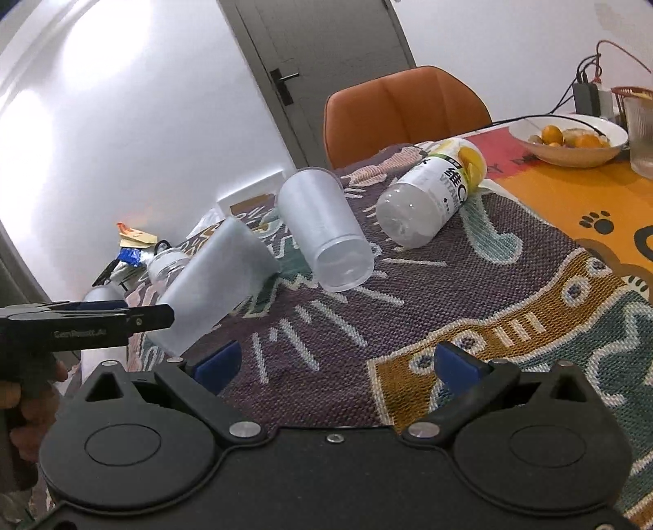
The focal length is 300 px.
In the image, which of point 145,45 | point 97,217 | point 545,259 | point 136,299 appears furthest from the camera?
point 97,217

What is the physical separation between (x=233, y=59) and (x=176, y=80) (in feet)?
1.16

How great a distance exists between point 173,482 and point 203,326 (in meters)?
0.27

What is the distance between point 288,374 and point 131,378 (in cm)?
14.9

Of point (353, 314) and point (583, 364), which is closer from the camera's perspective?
point (583, 364)

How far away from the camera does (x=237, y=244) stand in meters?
0.28

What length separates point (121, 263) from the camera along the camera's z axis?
1.69 metres

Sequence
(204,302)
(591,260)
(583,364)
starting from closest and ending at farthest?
(583,364) < (591,260) < (204,302)

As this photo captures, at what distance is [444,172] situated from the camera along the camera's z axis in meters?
0.26

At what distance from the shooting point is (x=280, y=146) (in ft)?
5.27

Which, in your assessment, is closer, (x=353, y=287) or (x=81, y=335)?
(x=81, y=335)

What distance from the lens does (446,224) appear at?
0.28 meters

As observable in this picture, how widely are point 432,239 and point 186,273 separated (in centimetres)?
24.4

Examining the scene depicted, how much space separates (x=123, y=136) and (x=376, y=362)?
1992mm

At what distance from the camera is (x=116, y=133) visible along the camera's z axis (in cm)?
137.5

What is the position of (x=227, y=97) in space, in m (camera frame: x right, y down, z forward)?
(-0.594, -0.955, 1.416)

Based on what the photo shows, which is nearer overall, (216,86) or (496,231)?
(496,231)

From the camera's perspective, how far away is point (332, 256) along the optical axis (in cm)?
24.5

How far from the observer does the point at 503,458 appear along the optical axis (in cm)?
4.2

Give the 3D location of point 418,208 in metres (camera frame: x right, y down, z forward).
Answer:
(0.071, -0.053, 0.251)

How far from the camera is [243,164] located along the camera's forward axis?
1.64m

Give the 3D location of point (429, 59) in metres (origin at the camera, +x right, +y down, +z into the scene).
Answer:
(0.482, -1.074, 1.224)

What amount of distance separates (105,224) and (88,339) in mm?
2136
